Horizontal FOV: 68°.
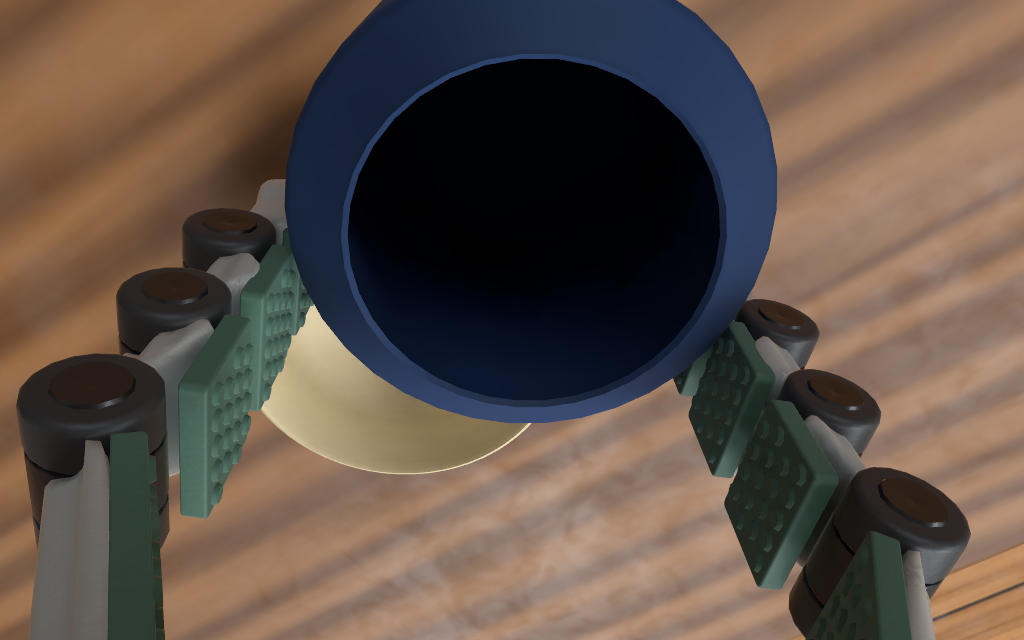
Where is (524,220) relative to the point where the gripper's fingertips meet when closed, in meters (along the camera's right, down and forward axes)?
(0.005, -0.023, 0.059)

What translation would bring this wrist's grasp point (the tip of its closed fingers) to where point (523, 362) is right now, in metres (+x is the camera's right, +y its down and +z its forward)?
(0.004, 0.013, 0.008)

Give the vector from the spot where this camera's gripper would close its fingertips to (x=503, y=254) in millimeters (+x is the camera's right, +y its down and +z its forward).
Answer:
(-1, -13, 53)

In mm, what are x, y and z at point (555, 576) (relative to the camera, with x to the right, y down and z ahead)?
(26, 156, 462)

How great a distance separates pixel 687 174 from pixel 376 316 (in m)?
0.08

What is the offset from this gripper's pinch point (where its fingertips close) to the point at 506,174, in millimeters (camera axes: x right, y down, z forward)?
(0, -35, 52)

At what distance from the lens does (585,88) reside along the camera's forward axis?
191 millimetres

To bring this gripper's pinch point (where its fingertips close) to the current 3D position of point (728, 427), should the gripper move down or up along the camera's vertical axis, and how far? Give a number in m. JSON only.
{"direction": "down", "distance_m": 0.022}

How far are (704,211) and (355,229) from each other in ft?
0.23

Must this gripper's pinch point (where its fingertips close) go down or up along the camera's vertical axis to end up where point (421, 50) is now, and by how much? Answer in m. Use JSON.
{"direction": "up", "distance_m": 0.033}

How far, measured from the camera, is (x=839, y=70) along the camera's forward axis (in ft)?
1.04

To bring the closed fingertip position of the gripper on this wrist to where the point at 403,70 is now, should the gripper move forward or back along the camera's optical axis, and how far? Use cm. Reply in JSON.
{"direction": "back", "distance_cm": 4.5}

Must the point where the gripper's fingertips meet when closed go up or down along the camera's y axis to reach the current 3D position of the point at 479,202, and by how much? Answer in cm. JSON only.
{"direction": "up", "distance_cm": 2.8}

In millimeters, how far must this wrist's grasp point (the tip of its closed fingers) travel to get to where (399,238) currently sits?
41

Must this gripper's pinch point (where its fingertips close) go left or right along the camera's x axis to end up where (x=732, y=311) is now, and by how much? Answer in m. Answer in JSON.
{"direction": "right", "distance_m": 0.039}

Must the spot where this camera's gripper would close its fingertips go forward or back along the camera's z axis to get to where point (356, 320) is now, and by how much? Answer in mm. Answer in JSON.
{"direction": "back", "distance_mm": 26}

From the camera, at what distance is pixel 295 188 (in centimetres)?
11.7

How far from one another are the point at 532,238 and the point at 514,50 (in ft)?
0.36

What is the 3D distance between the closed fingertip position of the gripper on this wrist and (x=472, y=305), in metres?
0.03

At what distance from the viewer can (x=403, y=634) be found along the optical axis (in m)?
0.48
